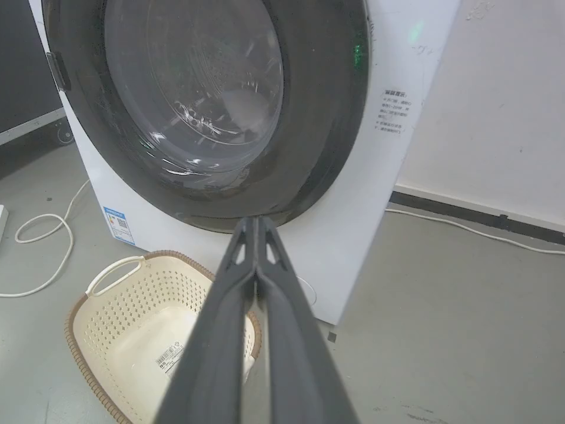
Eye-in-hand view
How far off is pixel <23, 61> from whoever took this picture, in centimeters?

88.5 centimeters

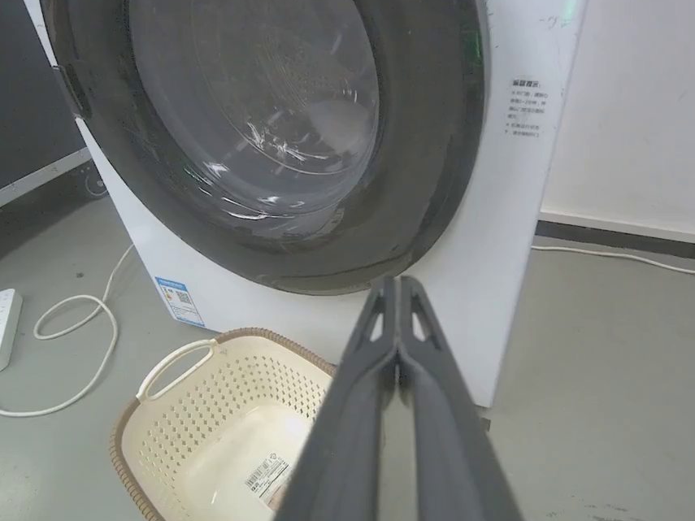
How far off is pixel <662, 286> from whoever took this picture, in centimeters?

77.6 centimeters

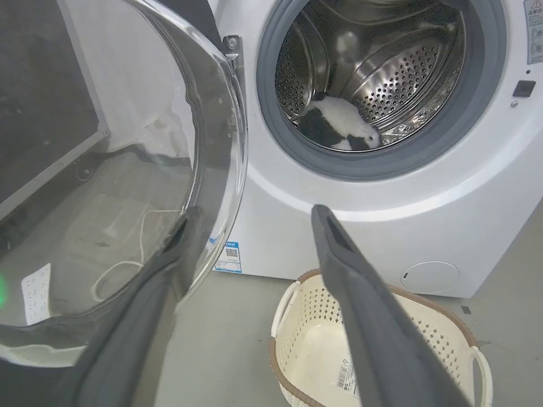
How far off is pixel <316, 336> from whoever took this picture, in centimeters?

59.1 centimeters

